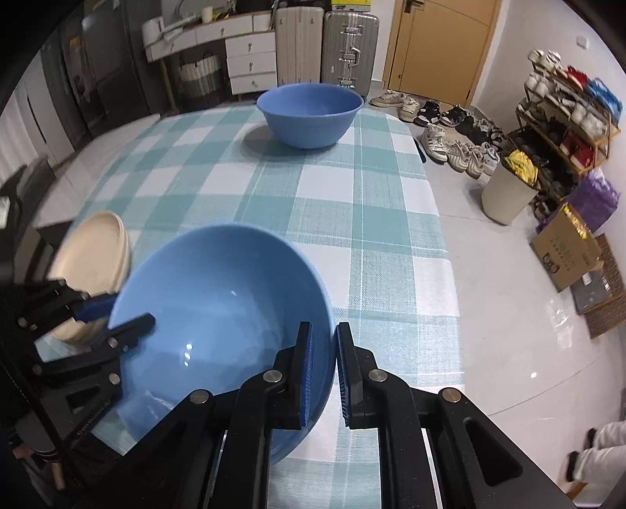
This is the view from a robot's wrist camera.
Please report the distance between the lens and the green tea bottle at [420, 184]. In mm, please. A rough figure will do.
This image doesn't seem to have a green tea bottle in it.
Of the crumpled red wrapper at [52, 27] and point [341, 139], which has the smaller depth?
I don't see a crumpled red wrapper.
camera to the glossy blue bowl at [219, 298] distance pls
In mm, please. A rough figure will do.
190mm or so.
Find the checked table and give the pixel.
[313, 215]
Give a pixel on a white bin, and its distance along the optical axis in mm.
[504, 196], 785mm
